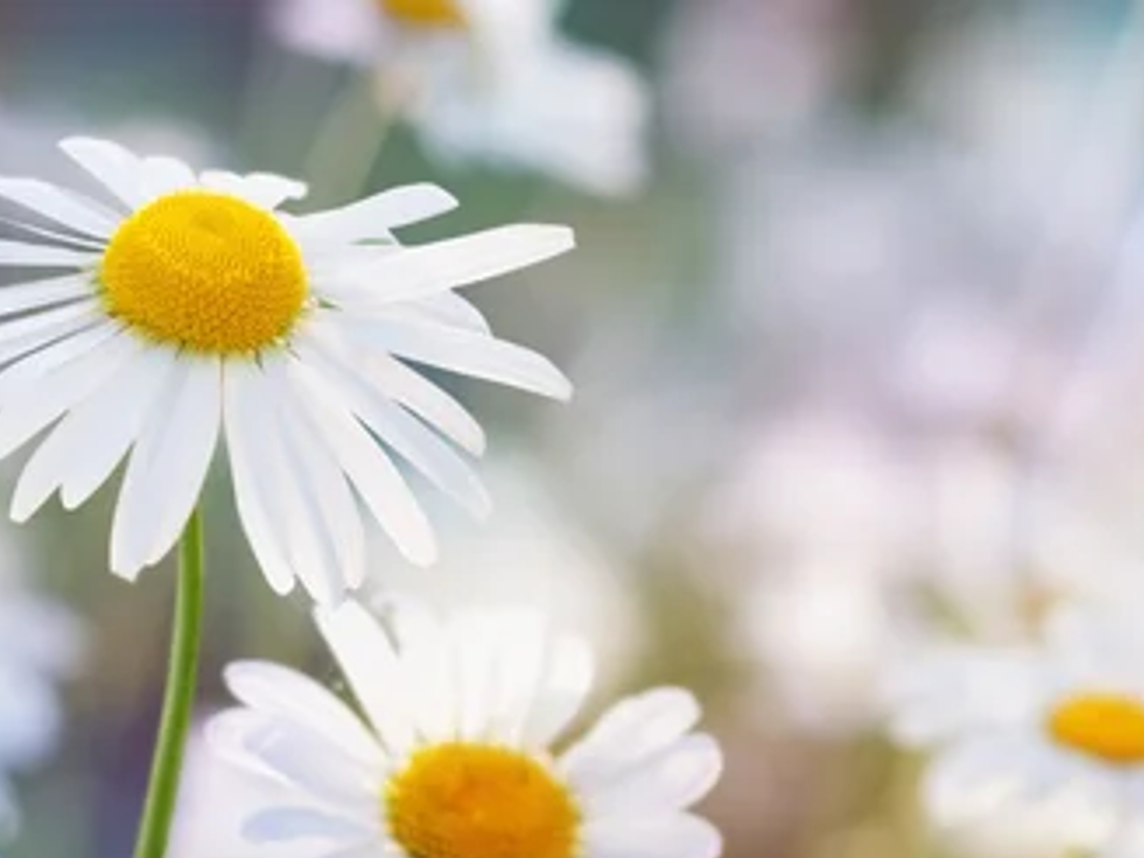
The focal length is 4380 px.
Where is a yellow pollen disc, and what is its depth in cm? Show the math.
Position in the image: (204, 274)
Edge pixels: (103, 257), (306, 292)
Span in the image = √((306 - 103)² + (292 - 257)²) = 206 px
Actual span ≈ 1.5 cm
Distance from the camera = focal length · actual span / span in the image = 4380 · 1.5 / 206 = 31.9 cm
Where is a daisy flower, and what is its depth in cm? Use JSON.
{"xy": [211, 355], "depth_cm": 31.3}
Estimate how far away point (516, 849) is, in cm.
32.0
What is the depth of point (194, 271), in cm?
31.3
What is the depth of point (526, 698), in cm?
33.5
